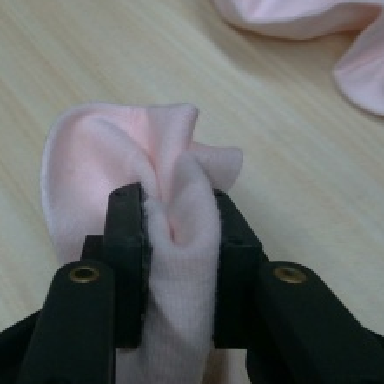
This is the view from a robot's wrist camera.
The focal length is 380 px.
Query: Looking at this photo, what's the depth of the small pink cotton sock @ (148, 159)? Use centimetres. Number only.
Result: 11.7
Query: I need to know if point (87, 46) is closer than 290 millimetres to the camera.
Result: yep
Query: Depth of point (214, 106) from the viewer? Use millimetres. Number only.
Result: 198
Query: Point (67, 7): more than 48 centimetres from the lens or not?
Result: nope
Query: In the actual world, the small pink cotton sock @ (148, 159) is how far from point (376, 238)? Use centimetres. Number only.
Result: 11.5
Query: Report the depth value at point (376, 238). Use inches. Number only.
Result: 7.0
